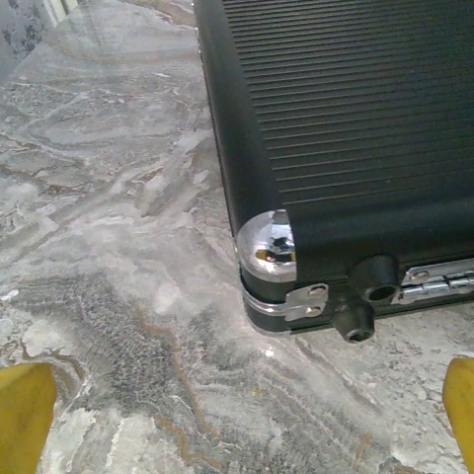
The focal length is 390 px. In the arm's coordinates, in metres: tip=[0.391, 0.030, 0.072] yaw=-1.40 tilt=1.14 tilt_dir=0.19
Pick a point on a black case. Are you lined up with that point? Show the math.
Black case: at (394, 148)
Going straight down, the gripper lands at: (252, 437)
Gap right in the picture ≈ 0.049 m
Gap up in the picture ≈ 0.070 m
Picture right, in the arm's axes = (cos(yaw), sin(yaw)) = (cos(-1.40), sin(-1.40)) = (0.170, -0.985)
Picture up, in the arm's axes = (-sin(yaw), cos(yaw)) = (0.985, 0.170)
Move = gap right · picture right + gap up · picture up = 0.049 · (0.170, -0.985) + 0.070 · (0.985, 0.170) = (0.077, -0.036) m
New position = tip + move = (0.391, 0.030) + (0.077, -0.036) = (0.468, -0.006) m
Length of the move = √(0.077² + (-0.036)²) = 0.085 m
Lined up (within 0.02 m)? 0.085 ≥ 0.02, so no
